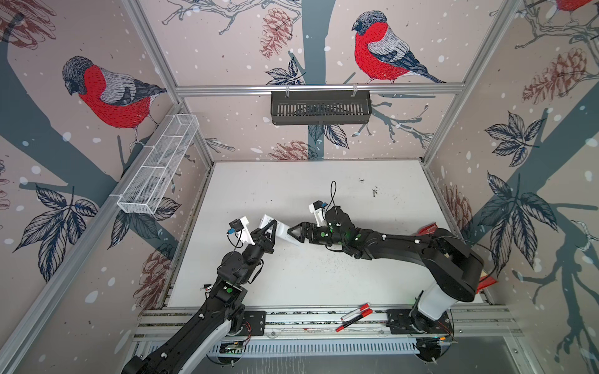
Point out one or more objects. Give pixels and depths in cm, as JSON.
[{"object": "aluminium base rail", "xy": [328, 332], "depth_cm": 73.5}]
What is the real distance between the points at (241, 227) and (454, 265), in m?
0.542
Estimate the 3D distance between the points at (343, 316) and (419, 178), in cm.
77.1
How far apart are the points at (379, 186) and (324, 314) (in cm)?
62.9
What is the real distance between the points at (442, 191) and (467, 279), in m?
0.790
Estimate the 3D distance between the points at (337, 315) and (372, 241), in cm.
34.4
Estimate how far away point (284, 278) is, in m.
0.861
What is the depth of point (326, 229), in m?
0.740
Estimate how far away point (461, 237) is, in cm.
99.5
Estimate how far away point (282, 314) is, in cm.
77.9
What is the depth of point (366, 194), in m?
1.105
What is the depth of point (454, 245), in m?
0.482
